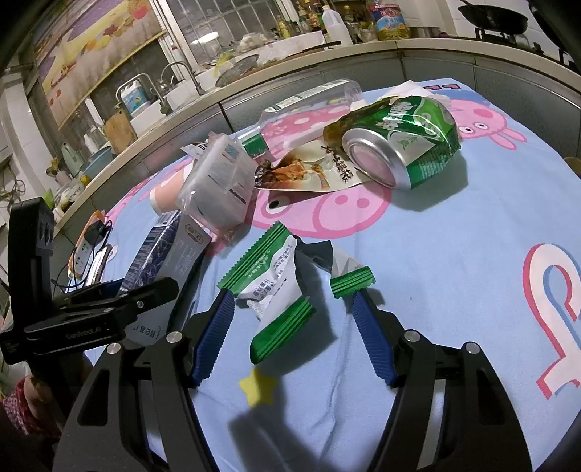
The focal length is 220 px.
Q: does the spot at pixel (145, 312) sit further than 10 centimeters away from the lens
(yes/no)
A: yes
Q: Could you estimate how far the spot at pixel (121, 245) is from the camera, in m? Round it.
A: About 0.33 meters from the camera.
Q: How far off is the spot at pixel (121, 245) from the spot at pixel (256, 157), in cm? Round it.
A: Around 30 centimeters, point to point.
